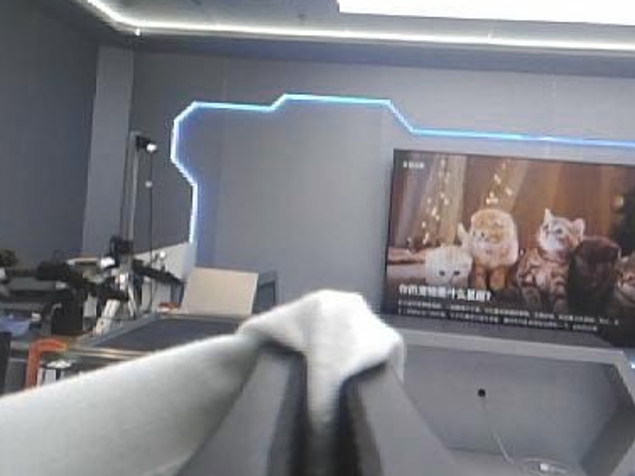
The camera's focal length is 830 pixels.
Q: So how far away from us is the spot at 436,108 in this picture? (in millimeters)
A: about 5165 millimeters
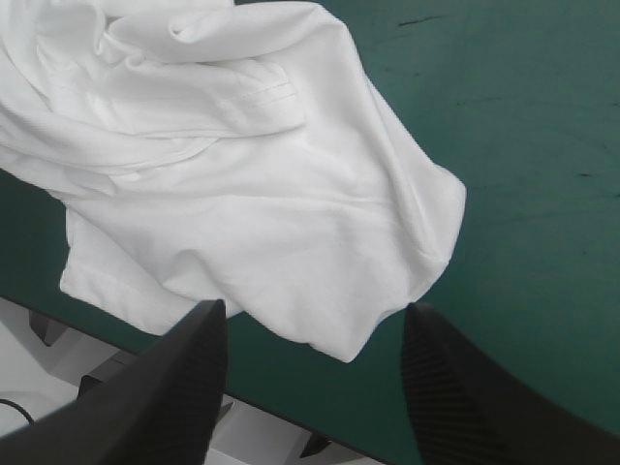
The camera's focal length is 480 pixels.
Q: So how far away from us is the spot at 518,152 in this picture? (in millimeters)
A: about 233 millimeters
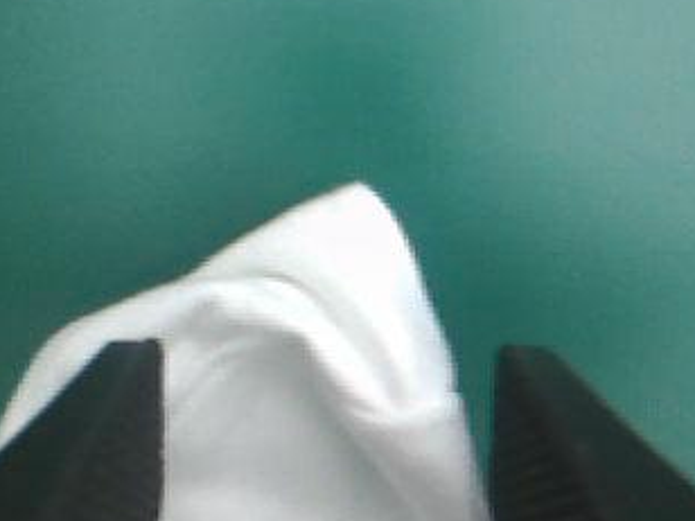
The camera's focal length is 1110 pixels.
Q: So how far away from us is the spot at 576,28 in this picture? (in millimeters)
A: about 147 millimeters
